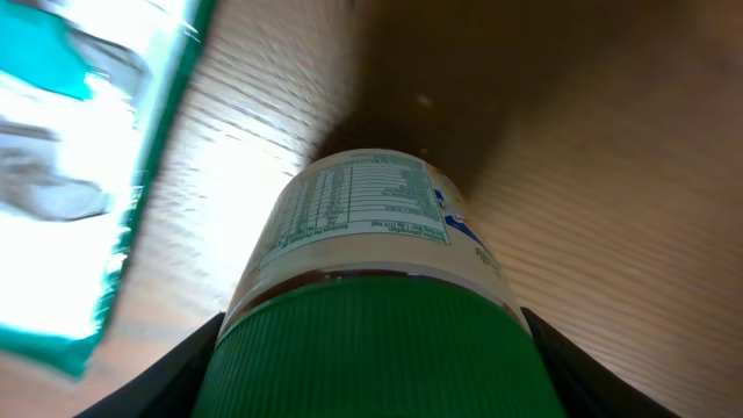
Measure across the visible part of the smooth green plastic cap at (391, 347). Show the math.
Actual span ≈ 5.6 cm
Edge pixels: (217, 347), (535, 347)
Span in the image = 535 − 217 = 318 px
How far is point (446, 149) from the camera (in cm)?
13.5
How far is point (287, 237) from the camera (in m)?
0.08
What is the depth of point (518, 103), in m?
0.13
